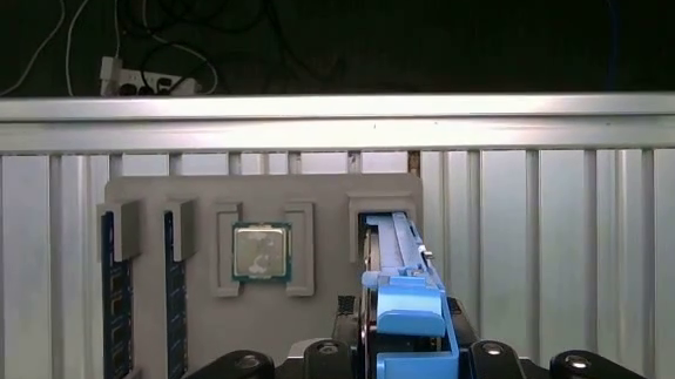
the processor grasp width ... 3.6 centimeters
measured depth of the grey tray ... 30.2 centimeters
deeper of the disk and the processor ... The processor
